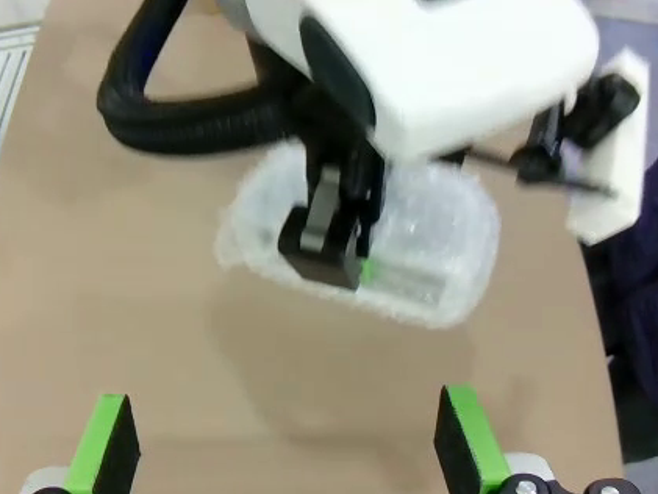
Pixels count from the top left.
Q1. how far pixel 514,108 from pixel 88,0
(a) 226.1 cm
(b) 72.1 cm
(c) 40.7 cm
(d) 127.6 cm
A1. (b)

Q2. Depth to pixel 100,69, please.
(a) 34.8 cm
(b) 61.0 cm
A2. (b)

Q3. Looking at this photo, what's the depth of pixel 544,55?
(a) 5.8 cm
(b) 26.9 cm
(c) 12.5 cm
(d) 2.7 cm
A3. (c)

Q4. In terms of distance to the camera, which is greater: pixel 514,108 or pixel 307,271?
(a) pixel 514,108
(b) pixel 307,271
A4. (b)

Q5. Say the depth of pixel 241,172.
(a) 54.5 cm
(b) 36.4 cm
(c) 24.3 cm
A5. (a)

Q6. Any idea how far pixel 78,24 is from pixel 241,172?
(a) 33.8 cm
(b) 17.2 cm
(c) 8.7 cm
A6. (a)

